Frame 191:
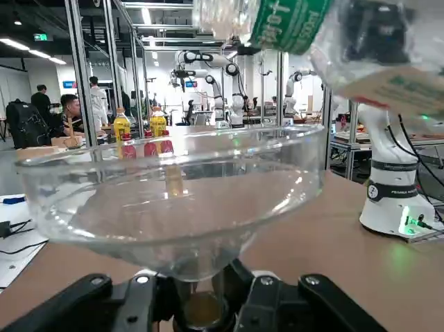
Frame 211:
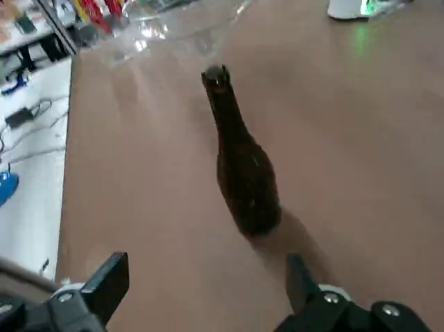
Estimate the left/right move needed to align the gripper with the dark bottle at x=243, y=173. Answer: Right by 32 mm
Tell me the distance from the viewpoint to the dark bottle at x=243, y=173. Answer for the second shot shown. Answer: 358 mm
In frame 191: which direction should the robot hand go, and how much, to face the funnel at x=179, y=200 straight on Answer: Left by 6 mm, up by 47 mm
